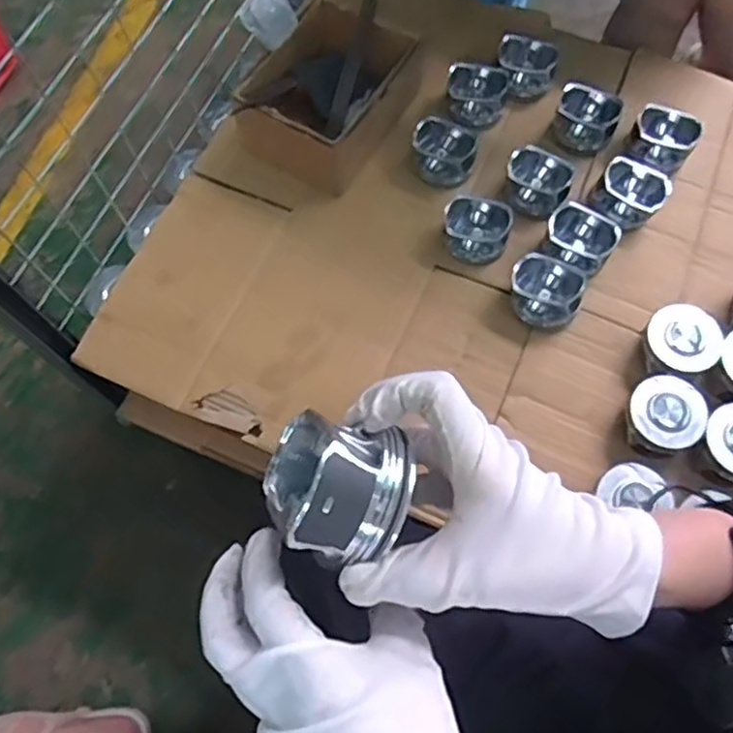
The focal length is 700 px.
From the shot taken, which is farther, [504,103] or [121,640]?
[121,640]

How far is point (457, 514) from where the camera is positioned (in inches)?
12.34

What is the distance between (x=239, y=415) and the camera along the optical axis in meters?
0.760

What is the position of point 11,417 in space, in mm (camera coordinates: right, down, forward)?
(-570, 82, 1120)

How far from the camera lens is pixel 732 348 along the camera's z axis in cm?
72.0

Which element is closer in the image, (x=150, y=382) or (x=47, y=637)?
(x=150, y=382)

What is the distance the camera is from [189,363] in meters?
0.765

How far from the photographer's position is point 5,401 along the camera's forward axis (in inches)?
44.37

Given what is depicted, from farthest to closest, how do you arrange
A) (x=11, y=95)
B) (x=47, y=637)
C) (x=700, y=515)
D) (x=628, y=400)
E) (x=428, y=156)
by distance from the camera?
(x=11, y=95), (x=47, y=637), (x=428, y=156), (x=628, y=400), (x=700, y=515)

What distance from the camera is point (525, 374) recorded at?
755 mm

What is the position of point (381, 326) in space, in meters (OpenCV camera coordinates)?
(0.017, -0.045, 0.793)

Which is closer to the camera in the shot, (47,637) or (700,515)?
(700,515)

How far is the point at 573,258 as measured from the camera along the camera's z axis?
77.2 centimetres

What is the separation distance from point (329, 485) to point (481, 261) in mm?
548

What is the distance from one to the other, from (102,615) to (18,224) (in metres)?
0.688

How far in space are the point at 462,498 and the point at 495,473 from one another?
0.018 m

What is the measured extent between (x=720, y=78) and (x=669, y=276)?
29.6cm

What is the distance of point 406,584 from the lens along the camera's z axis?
1.028 ft

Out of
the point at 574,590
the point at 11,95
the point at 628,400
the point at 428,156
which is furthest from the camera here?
the point at 11,95

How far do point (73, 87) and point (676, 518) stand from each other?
4.444 feet

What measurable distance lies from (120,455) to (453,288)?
606 millimetres

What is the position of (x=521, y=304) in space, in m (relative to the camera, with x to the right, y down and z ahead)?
(0.172, -0.069, 0.777)

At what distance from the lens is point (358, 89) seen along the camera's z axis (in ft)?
2.794
